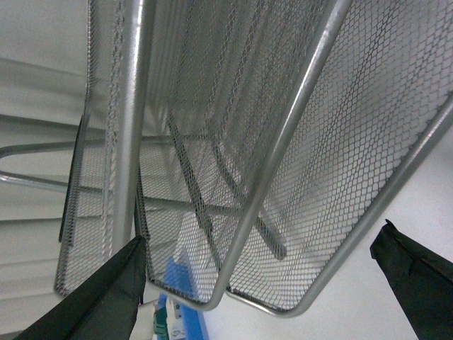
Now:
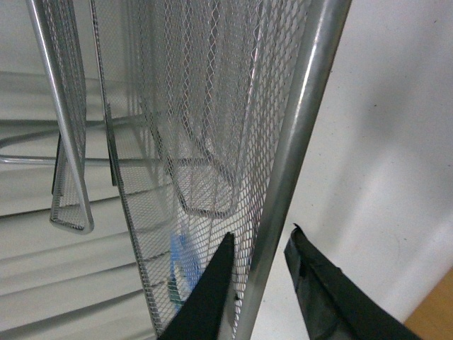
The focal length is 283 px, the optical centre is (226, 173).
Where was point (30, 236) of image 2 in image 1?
[9, 243]
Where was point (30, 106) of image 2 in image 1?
[39, 102]
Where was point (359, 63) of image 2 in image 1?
out of view
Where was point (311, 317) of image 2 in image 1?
on the gripper
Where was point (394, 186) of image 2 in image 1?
out of view
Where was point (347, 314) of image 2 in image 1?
on the gripper
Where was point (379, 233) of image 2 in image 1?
out of view
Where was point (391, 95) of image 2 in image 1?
out of view
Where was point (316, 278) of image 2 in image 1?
on the gripper
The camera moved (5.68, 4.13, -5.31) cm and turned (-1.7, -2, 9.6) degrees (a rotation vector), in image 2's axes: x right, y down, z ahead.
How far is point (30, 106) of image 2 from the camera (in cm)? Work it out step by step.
Same point in image 1: (39, 102)
Lens distortion: small
Corrected for the turn = (39, 102) rotated by (1.7, 2, -9.6) degrees = (42, 126)
Shift in y = 126 − 106 = 20 px
Pixels from centre = 126 − 173 = -47 px
Depth = (focal length × move down − pixels from centre × move ahead) / shift = (283 × 4.13 − (-47) × (-5.31)) / 20 = (1168.79 − 249.57) / 20 = 919.22 / 20 = 46.0 cm
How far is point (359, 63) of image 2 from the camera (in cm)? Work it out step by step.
Same point in image 1: out of view, so can't triangulate
Depth ≈ 17.8 cm
